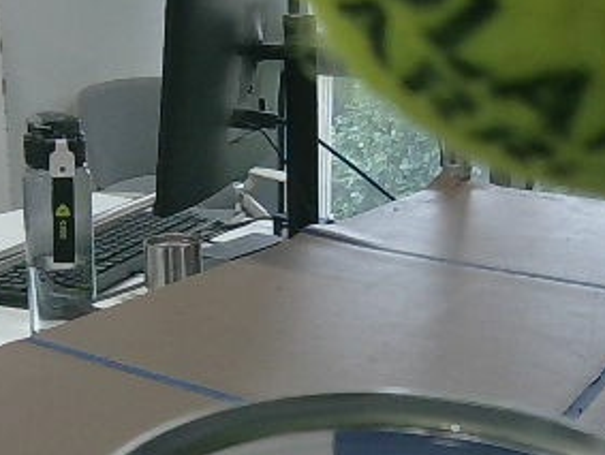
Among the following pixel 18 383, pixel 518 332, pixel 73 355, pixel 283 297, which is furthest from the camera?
pixel 283 297

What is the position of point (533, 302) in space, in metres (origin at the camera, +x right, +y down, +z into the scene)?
(0.203, 0.066, 0.870)

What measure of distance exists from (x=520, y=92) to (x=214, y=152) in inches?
42.05

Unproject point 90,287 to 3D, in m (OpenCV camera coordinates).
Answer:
(-0.222, 0.063, 1.047)

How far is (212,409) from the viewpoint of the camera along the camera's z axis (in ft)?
2.113

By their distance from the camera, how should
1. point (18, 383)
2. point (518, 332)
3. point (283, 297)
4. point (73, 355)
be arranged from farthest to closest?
point (283, 297), point (518, 332), point (73, 355), point (18, 383)

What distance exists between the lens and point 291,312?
83.7 cm

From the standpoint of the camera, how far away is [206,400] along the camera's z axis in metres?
0.656

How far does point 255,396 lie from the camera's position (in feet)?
2.181

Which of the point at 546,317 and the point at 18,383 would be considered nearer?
the point at 18,383

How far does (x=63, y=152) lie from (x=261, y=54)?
34.6 cm

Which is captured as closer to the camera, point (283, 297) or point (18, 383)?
point (18, 383)

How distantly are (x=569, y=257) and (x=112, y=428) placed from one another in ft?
1.890

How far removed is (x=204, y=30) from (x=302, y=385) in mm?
502

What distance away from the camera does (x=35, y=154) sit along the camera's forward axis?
3.285ft

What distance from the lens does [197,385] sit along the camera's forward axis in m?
0.680

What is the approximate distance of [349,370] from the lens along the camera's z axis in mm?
708

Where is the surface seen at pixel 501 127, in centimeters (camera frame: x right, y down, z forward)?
(1.8, -0.9, 8.8)

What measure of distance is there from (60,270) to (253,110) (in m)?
0.378

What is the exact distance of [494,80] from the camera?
84 mm

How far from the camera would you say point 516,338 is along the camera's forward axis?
0.782 m

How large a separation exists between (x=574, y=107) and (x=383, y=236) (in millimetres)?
1014
